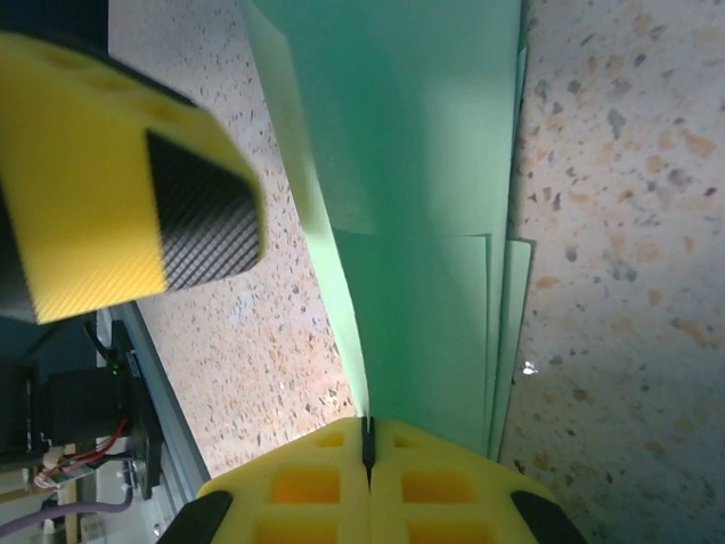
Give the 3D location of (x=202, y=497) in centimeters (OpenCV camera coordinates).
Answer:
(-2.2, 3.1, 6.1)

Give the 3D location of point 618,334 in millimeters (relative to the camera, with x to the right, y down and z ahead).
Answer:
(40, 10, 68)

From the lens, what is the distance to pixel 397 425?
8.5cm

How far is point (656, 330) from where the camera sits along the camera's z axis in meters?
0.064

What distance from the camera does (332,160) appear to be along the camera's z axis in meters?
0.115

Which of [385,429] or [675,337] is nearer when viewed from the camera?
[675,337]

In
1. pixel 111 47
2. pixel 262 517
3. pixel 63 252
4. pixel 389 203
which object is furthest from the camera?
pixel 111 47

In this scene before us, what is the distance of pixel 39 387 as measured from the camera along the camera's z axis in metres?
0.363

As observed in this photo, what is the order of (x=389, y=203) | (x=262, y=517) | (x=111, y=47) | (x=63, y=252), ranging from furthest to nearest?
(x=111, y=47) → (x=389, y=203) → (x=63, y=252) → (x=262, y=517)

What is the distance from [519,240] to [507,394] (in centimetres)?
2.9

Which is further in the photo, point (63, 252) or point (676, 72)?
point (63, 252)

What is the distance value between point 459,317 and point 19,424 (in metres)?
0.389

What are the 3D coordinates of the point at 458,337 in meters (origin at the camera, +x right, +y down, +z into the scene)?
(0.020, 0.013, 0.092)

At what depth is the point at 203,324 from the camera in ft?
0.791

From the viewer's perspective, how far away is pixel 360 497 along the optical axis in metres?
0.061

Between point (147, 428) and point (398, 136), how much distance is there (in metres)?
0.335

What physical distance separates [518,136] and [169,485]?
0.348 m

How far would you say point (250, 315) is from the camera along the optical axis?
0.617ft

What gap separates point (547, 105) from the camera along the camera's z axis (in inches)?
3.03

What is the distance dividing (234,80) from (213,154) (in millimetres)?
140

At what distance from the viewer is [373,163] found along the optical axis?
0.106 m

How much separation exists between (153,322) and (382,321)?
0.302 m

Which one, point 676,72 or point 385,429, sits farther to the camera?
point 385,429
